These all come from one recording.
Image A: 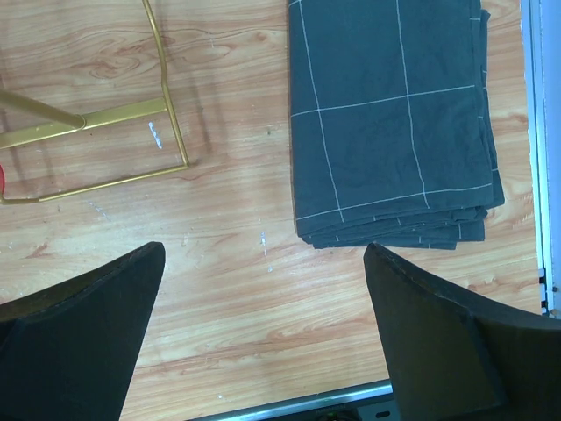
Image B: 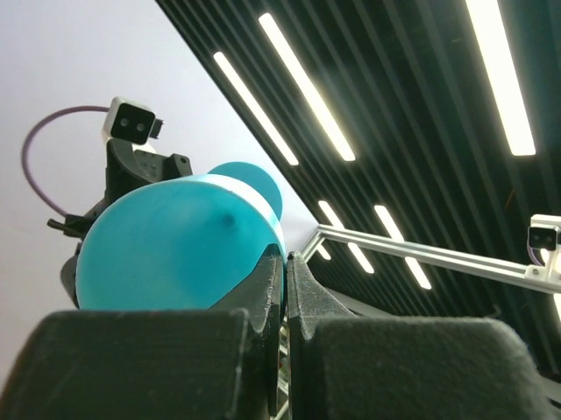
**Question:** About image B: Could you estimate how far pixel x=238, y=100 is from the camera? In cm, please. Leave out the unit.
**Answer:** 326.6

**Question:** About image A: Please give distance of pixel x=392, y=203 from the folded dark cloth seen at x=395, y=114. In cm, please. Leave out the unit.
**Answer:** 8.3

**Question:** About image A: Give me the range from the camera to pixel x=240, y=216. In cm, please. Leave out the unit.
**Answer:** 33.9

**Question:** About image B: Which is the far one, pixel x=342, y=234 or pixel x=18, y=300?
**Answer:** pixel x=342, y=234

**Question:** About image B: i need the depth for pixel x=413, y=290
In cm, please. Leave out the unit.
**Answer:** 387.5

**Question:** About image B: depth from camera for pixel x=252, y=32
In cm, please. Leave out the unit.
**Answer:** 252.1

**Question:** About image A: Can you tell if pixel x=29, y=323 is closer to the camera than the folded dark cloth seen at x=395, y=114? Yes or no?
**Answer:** yes

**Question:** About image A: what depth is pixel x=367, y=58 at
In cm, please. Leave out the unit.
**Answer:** 31.1

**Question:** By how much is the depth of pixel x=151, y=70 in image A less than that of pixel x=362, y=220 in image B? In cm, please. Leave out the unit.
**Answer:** 315.7

